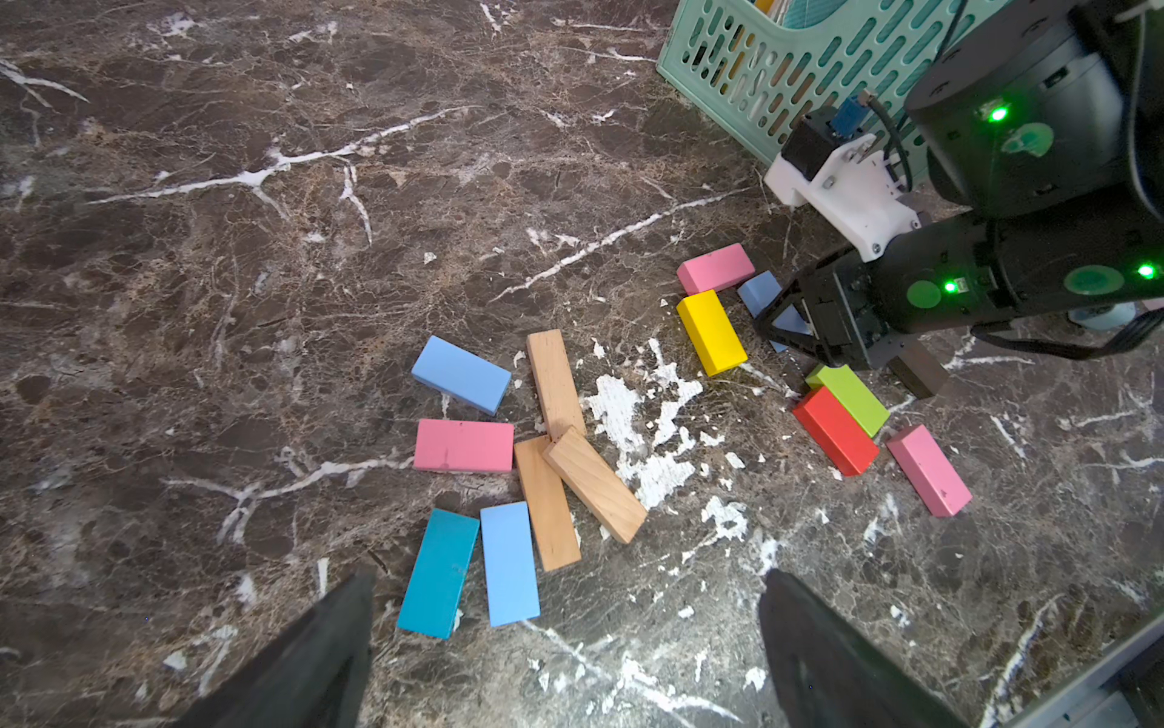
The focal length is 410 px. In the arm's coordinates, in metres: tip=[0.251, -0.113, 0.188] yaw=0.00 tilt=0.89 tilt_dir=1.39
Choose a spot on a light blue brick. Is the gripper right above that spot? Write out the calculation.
Light blue brick: at (446, 367)
Spot straight below the gripper: (511, 565)
Offset right in the picture ≈ -0.050 m
Offset up in the picture ≈ 0.114 m
Picture right, in the arm's axes = (cos(yaw), sin(yaw)) = (cos(0.00), sin(0.00)) = (1.000, 0.000)
Picture up, in the arm's axes = (-sin(yaw), cos(yaw)) = (0.000, 1.000)
Move = offset right × picture right + offset up × picture up = -0.050 × (1.000, 0.000) + 0.114 × (0.000, 1.000) = (-0.050, 0.114) m
New position = tip + move = (0.251, -0.113) + (-0.050, 0.114) = (0.201, 0.001) m
Length of the move = √((-0.050)² + 0.114²) = 0.124 m
Lined up (within 0.02 m)? 0.124 ≥ 0.02, so no
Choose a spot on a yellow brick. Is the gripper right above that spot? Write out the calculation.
Yellow brick: at (701, 309)
Spot straight below the gripper: (511, 565)
Offset right in the picture ≈ 0.139 m
Offset up in the picture ≈ 0.171 m
Picture right, in the arm's axes = (cos(yaw), sin(yaw)) = (cos(0.00), sin(0.00)) = (1.000, 0.000)
Picture up, in the arm's axes = (-sin(yaw), cos(yaw)) = (0.000, 1.000)
Move = offset right × picture right + offset up × picture up = 0.139 × (1.000, 0.000) + 0.171 × (0.000, 1.000) = (0.139, 0.171) m
New position = tip + move = (0.251, -0.113) + (0.139, 0.171) = (0.390, 0.058) m
Length of the move = √(0.139² + 0.171²) = 0.220 m
Lined up (within 0.02 m)? 0.220 ≥ 0.02, so no
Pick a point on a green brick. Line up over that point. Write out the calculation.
Green brick: at (842, 383)
Spot straight below the gripper: (511, 565)
Offset right in the picture ≈ 0.255 m
Offset up in the picture ≈ 0.120 m
Picture right, in the arm's axes = (cos(yaw), sin(yaw)) = (cos(0.00), sin(0.00)) = (1.000, 0.000)
Picture up, in the arm's axes = (-sin(yaw), cos(yaw)) = (0.000, 1.000)
Move = offset right × picture right + offset up × picture up = 0.255 × (1.000, 0.000) + 0.120 × (0.000, 1.000) = (0.255, 0.120) m
New position = tip + move = (0.251, -0.113) + (0.255, 0.120) = (0.506, 0.007) m
Length of the move = √(0.255² + 0.120²) = 0.282 m
Lined up before moving (within 0.02 m)? 0.282 ≥ 0.02, so no
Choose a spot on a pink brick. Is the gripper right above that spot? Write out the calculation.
Pink brick: at (939, 486)
Spot straight below the gripper: (511, 565)
Offset right in the picture ≈ 0.323 m
Offset up in the picture ≈ 0.047 m
Picture right, in the arm's axes = (cos(yaw), sin(yaw)) = (cos(0.00), sin(0.00)) = (1.000, 0.000)
Picture up, in the arm's axes = (-sin(yaw), cos(yaw)) = (0.000, 1.000)
Move = offset right × picture right + offset up × picture up = 0.323 × (1.000, 0.000) + 0.047 × (0.000, 1.000) = (0.323, 0.047) m
New position = tip + move = (0.251, -0.113) + (0.323, 0.047) = (0.574, -0.066) m
Length of the move = √(0.323² + 0.047²) = 0.326 m
Lined up (within 0.02 m)? 0.326 ≥ 0.02, so no
